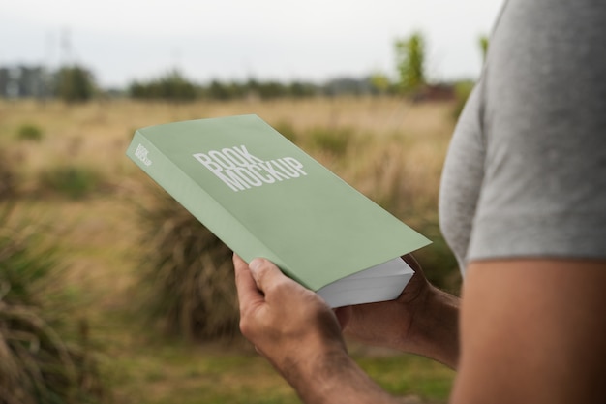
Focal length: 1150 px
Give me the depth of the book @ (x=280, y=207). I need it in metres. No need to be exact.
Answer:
I'd say 0.82 m.
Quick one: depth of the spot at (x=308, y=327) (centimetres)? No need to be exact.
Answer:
Depth: 75 cm.
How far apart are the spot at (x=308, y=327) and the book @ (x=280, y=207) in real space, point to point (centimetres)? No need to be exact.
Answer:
Estimated: 11 cm.
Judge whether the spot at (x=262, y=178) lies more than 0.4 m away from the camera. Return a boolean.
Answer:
true
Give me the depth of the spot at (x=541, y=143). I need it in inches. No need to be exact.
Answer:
I'd estimate 25 in.
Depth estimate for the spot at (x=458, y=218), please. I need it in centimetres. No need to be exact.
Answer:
Roughly 72 cm from the viewpoint.
